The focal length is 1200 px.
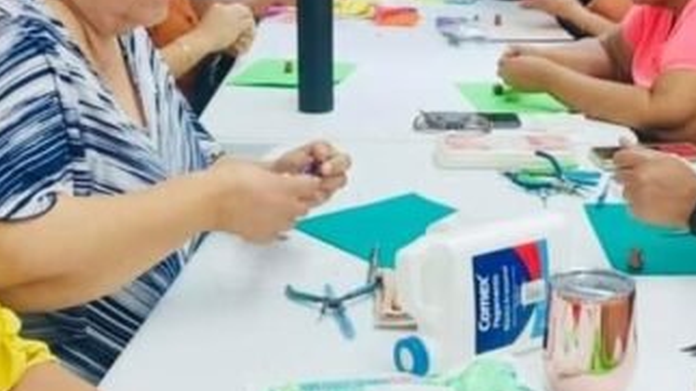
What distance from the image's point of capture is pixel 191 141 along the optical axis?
6.47 ft

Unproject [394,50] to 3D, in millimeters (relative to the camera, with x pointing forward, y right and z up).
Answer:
(3040, 119, 364)

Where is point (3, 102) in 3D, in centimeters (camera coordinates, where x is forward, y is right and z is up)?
(141, -39, 11)

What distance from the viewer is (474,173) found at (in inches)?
78.5

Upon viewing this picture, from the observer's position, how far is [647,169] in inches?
64.2

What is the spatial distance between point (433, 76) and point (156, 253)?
56.0 inches

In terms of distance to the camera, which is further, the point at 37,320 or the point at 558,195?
the point at 558,195

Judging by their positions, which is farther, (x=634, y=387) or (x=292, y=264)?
(x=292, y=264)

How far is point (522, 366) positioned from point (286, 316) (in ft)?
1.02

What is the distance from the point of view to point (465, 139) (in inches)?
82.5

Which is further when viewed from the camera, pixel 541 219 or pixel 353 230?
pixel 353 230

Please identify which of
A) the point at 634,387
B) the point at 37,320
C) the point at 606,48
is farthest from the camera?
the point at 606,48

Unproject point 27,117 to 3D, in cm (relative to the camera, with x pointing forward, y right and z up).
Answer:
(141, -37, 9)

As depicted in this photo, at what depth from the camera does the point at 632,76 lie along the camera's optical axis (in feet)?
9.55

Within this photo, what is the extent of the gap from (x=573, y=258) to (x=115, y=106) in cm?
64

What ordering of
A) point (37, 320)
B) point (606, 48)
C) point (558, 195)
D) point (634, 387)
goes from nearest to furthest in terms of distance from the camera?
point (634, 387), point (37, 320), point (558, 195), point (606, 48)

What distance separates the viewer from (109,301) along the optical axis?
1550 mm

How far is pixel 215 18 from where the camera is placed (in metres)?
2.87

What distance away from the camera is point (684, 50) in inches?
91.9

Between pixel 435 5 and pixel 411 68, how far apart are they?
956 millimetres

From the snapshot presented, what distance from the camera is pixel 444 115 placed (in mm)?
2307

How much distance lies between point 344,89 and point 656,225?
3.44 ft

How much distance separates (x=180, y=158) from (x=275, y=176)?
37cm
